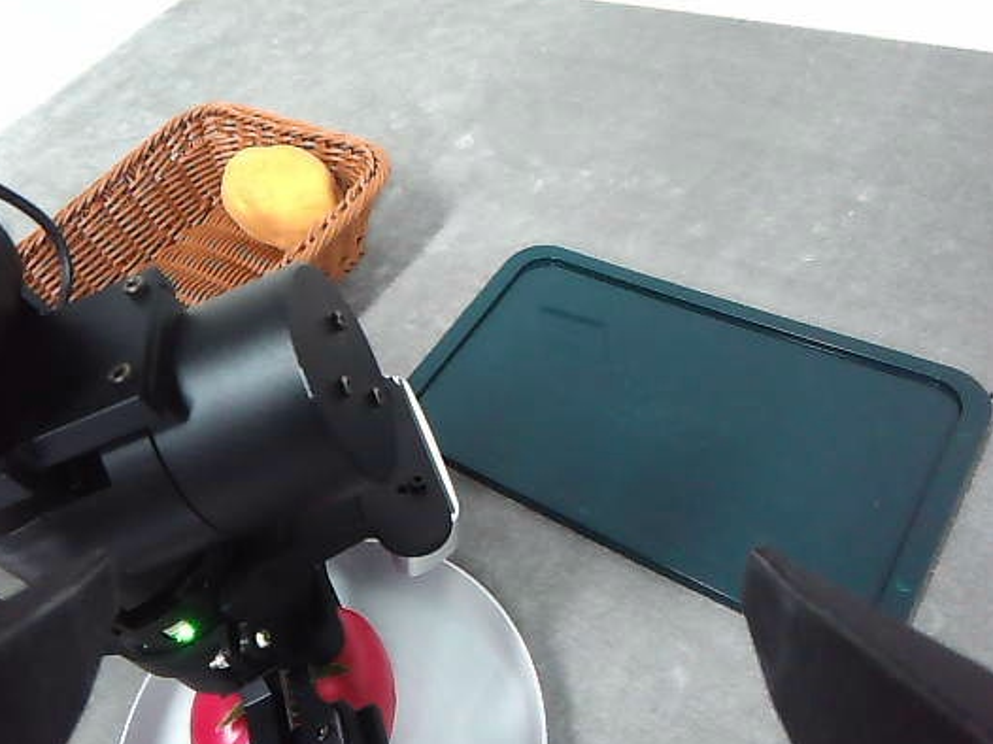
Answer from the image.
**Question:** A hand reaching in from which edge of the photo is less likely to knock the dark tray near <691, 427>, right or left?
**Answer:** Left.

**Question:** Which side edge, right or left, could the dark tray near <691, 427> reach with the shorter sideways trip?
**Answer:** Right.

